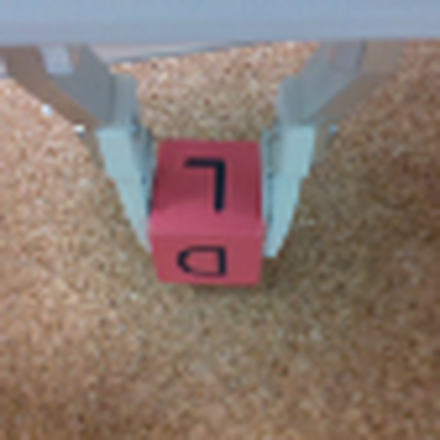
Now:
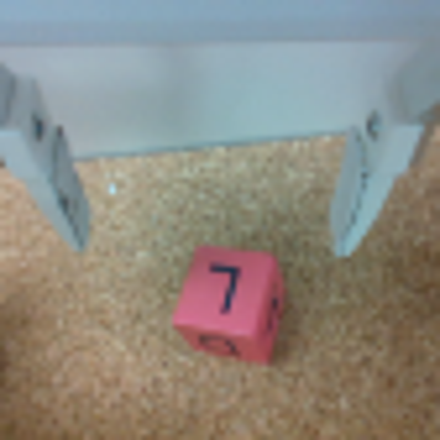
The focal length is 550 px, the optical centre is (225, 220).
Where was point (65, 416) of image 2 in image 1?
[0, 366]
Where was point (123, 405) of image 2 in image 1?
[66, 352]
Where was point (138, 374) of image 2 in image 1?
[83, 316]
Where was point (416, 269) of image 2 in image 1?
[395, 183]
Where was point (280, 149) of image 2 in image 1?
[238, 58]
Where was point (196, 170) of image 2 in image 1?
[143, 84]
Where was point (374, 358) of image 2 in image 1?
[349, 284]
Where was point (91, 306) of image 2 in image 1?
[27, 241]
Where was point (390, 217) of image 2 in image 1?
[365, 127]
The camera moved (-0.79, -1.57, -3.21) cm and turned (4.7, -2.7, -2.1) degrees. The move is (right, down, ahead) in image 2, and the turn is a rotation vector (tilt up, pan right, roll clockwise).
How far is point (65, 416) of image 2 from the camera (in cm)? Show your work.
In image 1: (0, 366)
Lens distortion: small
Corrected for the turn = (0, 366) rotated by (-4.7, 2.7, 2.1) degrees = (19, 404)
Disparity in x = 19 - 65 = -46 px
Pixels from centre = 19 - 225 = -206 px
Depth = (focal length · move right - pixels from centre · move ahead) / disparity = (550 · (-0.79) - (-206) · (-3.21)) / (-46) = (-434.5 - 661.26) / (-46) = -1095.76 / (-46) = 23.8 cm
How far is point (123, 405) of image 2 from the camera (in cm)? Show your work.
In image 1: (66, 352)
Lens distortion: small
Corrected for the turn = (66, 352) rotated by (-4.7, 2.7, 2.1) degrees = (85, 393)
Disparity in x = 85 - 123 = -38 px
Pixels from centre = 85 - 225 = -140 px
Depth = (focal length · move right - pixels from centre · move ahead) / disparity = (550 · (-0.79) - (-140) · (-3.21)) / (-38) = (-434.5 - 449.4) / (-38) = -883.9 / (-38) = 23.3 cm
